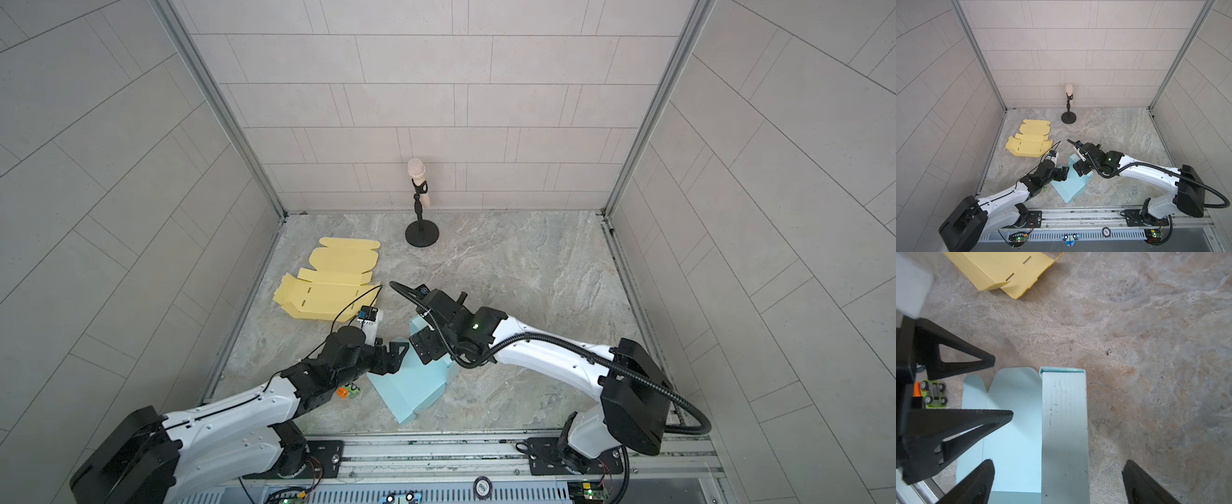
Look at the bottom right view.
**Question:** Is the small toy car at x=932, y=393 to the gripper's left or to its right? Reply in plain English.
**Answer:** Going by the photo, left.

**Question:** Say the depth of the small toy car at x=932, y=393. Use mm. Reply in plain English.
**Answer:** Roughly 225 mm.

